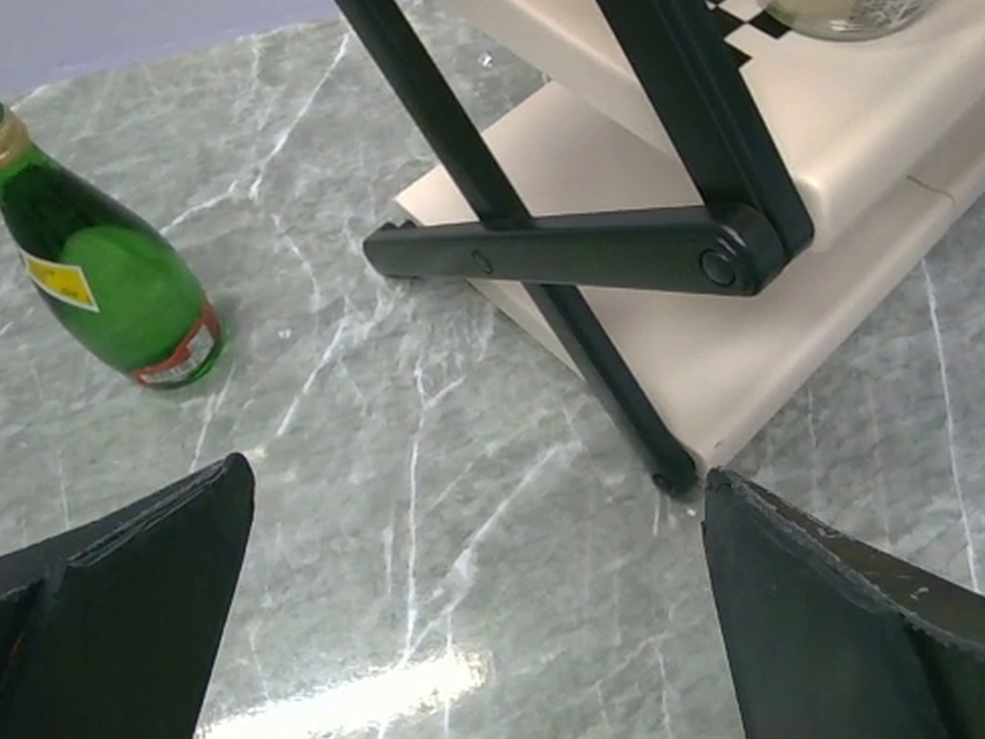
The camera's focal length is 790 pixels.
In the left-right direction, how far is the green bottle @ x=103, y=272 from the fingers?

left 18.7 cm

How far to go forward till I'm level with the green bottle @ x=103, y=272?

19.5 cm

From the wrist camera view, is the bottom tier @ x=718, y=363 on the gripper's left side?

no

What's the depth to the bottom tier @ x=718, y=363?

42.0 cm

